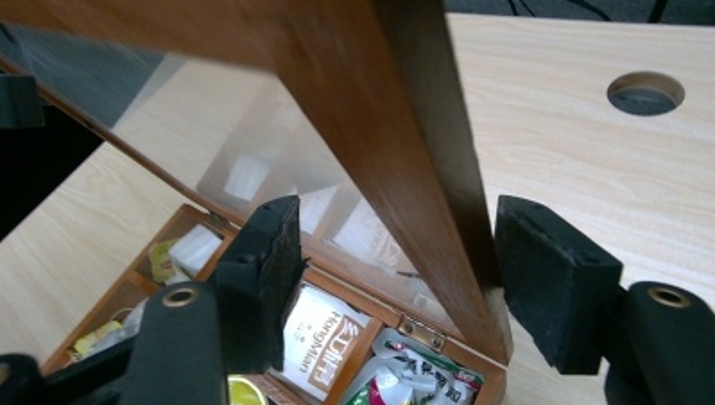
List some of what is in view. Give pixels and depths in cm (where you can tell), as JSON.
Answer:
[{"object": "lid", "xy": [190, 124]}, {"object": "packet", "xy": [325, 339], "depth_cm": 22.3}]

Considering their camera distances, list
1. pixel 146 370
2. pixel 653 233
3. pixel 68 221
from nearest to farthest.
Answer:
pixel 146 370 < pixel 653 233 < pixel 68 221

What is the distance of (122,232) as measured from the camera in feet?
1.298

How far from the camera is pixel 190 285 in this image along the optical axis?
0.067 metres

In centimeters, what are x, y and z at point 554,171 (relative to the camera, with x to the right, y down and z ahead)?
(14.4, -2.3, 28.1)

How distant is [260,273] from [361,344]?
0.149 meters

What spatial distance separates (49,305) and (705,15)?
1604mm

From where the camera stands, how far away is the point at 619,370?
65 millimetres

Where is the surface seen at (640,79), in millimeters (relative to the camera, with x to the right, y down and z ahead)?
(225, -97, 302)

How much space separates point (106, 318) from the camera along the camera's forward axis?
28.2cm

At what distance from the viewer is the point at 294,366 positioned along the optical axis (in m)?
0.220

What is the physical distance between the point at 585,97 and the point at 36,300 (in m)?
0.531

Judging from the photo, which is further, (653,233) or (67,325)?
(67,325)

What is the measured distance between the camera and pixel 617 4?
4.023ft

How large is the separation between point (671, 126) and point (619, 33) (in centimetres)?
11.4

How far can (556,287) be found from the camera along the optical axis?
0.072 meters

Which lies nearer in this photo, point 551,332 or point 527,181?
point 551,332

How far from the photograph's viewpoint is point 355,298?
0.218 meters
